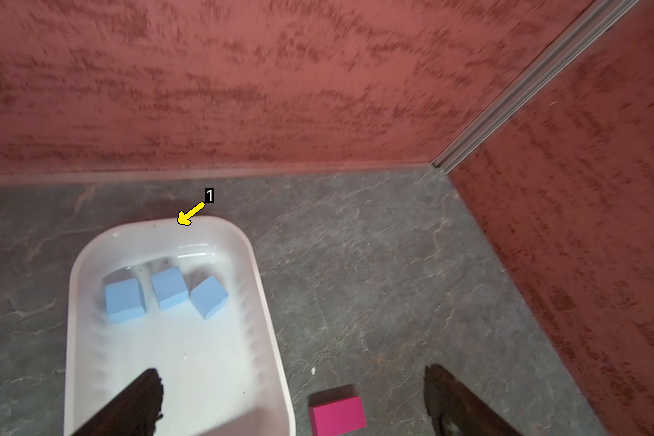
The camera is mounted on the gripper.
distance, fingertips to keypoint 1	234 millimetres
